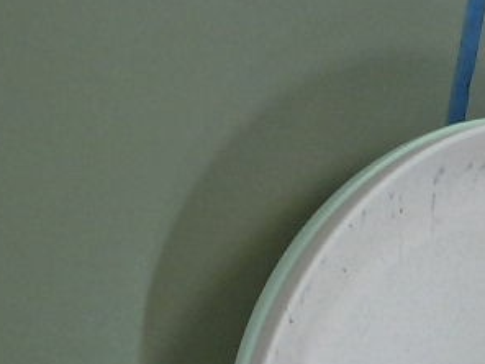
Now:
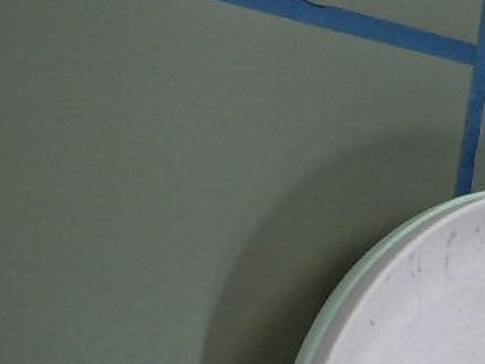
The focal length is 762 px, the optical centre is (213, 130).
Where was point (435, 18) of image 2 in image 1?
out of view
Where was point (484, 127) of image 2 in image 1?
[482, 49]
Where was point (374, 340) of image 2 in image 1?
[347, 289]
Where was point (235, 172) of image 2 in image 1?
[185, 93]
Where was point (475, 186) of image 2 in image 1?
[471, 114]
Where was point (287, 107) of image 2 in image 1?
[249, 18]
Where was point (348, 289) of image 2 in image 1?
[315, 230]
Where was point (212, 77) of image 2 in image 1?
out of view
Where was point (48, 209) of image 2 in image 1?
out of view
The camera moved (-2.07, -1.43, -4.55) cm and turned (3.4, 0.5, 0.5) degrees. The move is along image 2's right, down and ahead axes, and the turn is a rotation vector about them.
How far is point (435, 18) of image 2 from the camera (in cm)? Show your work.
In image 1: out of view, so can't triangulate
Depth: about 34.7 cm
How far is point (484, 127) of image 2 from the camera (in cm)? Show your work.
In image 1: (482, 49)
Lens distortion: small
With the camera's turn undone = (482, 49) rotated by (-3.4, -0.5, -0.5) degrees = (473, 92)
Parallax in y = 92 - 127 = -35 px
Pixels from centre = 92 - 130 = -38 px
Depth = (focal length * move down - pixels from centre * move ahead) / parallax = (762 * (-1.43) - (-38) * (-4.55)) / (-35) = (-1089.66 - 172.9) / (-35) = -1262.56 / (-35) = 36.1 cm
